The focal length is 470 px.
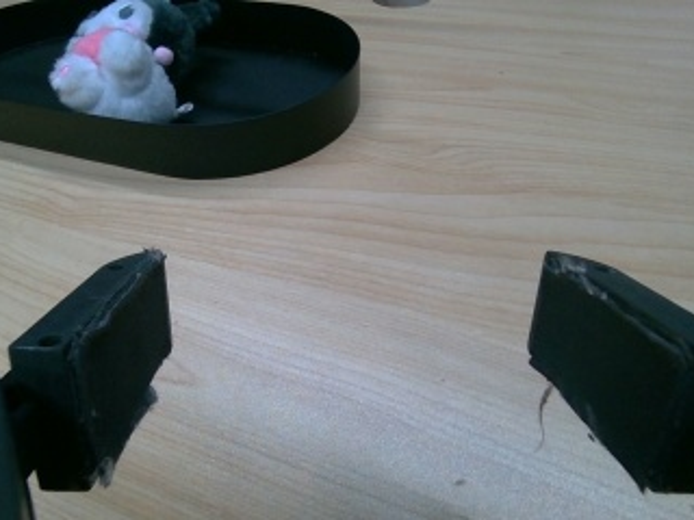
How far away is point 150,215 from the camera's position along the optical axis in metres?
0.209

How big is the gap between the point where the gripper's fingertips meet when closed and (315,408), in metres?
0.051

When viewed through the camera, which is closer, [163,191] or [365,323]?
[365,323]

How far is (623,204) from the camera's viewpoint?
0.210m

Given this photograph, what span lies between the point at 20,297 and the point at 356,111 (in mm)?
189

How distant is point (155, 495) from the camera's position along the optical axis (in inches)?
4.95

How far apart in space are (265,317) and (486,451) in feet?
0.272

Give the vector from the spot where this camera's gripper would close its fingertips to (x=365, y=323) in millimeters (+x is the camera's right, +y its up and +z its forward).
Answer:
(6, -16, 54)

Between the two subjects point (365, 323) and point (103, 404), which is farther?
point (365, 323)

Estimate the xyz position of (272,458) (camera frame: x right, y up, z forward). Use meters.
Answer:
(-0.022, -0.057, 0.133)

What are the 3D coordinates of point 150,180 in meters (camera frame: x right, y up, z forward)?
(-0.098, 0.039, 0.228)

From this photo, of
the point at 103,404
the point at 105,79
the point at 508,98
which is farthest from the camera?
the point at 508,98

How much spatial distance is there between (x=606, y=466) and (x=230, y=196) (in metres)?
0.174

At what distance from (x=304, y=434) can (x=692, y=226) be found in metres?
0.177

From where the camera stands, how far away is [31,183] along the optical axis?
0.750 ft

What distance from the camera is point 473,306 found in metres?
0.172

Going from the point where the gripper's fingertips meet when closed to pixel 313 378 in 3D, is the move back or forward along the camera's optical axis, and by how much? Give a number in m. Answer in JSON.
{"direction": "forward", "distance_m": 0.039}

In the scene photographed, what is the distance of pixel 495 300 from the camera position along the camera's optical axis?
6.84 inches

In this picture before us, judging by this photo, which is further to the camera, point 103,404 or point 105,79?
point 105,79

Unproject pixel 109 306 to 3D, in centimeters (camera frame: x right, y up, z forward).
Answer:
(-3.8, -0.7, 7.2)

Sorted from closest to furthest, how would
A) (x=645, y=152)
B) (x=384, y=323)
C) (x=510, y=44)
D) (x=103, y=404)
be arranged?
1. (x=103, y=404)
2. (x=384, y=323)
3. (x=645, y=152)
4. (x=510, y=44)

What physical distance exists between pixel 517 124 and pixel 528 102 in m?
0.026

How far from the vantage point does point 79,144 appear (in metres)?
0.234

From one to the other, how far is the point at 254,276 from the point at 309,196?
0.053m

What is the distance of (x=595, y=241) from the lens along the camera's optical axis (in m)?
0.194

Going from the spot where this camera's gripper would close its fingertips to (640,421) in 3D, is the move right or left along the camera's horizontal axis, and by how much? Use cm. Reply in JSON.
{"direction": "right", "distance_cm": 4.3}

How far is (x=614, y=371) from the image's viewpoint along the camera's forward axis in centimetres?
7.8
